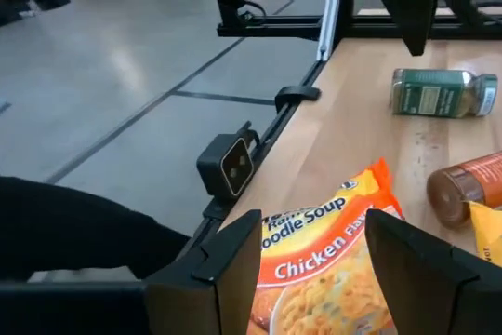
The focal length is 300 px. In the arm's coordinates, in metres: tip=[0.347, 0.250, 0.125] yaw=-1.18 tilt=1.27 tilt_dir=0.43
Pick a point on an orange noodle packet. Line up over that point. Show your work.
Orange noodle packet: at (324, 270)
Spot straight below the gripper: (326, 322)
Offset right in the picture ~ 0.003 m
Offset up in the picture ~ 0.023 m
Picture right, in the arm's axes = (cos(yaw), sin(yaw)) = (cos(-1.18), sin(-1.18)) = (0.381, -0.925)
Picture up, in the arm's axes = (-sin(yaw), cos(yaw)) = (0.925, 0.381)
Move = offset right * picture right + offset up * picture up = 0.003 * (0.381, -0.925) + 0.023 * (0.925, 0.381) = (0.022, 0.006) m
Target = tip + move = (0.347, 0.250) + (0.022, 0.006) = (0.369, 0.256) m
Distance to move = sqrt(0.022**2 + 0.006**2) = 0.023 m
Lined up to begin with (within 0.02 m)? 0.023 >= 0.02, so no
